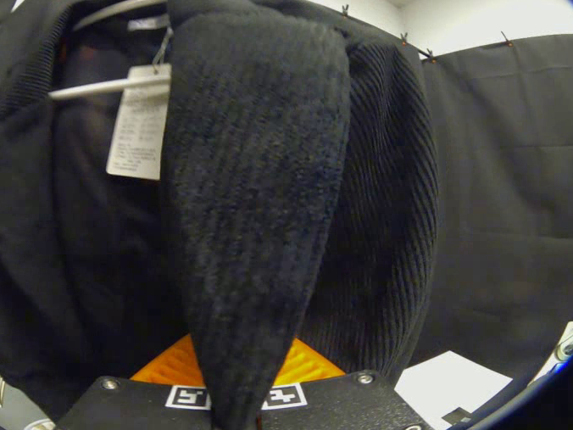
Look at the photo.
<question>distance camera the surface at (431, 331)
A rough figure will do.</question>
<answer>976 millimeters</answer>
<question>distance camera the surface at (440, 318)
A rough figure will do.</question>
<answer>963 millimeters</answer>
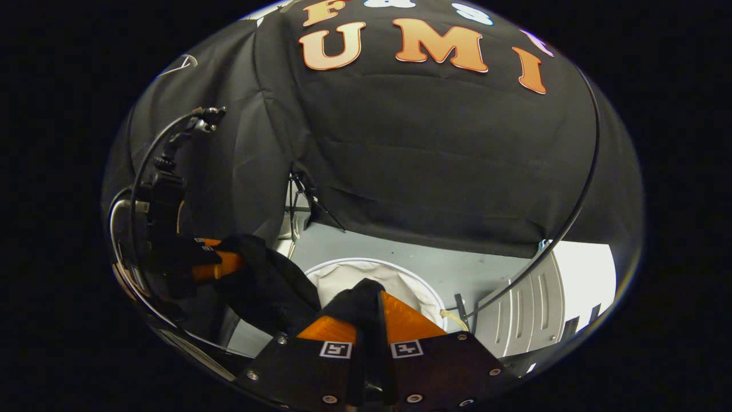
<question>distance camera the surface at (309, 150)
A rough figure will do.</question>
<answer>909 millimeters</answer>
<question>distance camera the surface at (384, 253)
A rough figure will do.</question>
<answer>1019 millimeters</answer>
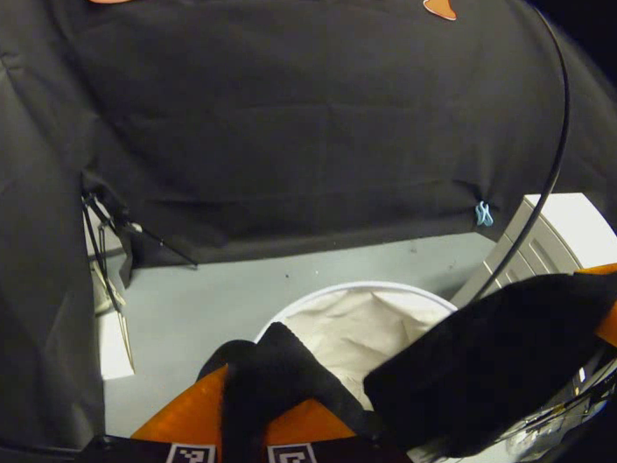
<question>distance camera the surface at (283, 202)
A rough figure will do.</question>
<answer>948 millimeters</answer>
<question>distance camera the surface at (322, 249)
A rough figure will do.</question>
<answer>1084 millimeters</answer>
